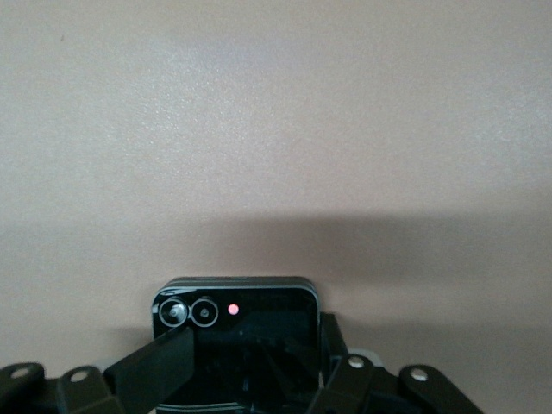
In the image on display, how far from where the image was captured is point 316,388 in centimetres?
14.4

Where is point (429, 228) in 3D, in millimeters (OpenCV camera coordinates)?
(69, 9, 151)

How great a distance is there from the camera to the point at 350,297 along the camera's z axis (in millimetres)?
154

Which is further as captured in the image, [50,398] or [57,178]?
[57,178]

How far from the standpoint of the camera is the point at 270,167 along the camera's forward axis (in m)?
0.151

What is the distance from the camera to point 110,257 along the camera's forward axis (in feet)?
0.507

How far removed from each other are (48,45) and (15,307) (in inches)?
4.83

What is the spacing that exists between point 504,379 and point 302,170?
137mm

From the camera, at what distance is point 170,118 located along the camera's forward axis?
150 mm

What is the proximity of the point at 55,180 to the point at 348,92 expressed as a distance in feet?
0.458

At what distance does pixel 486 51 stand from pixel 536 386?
0.512 ft

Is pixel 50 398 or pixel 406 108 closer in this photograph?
pixel 50 398

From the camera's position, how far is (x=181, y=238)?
0.503ft

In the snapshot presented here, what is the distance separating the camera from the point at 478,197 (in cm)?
15.0

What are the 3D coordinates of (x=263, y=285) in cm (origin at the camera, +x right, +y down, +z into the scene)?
(-0.6, 3.3, 14.3)

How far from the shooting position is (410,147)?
15.0 centimetres

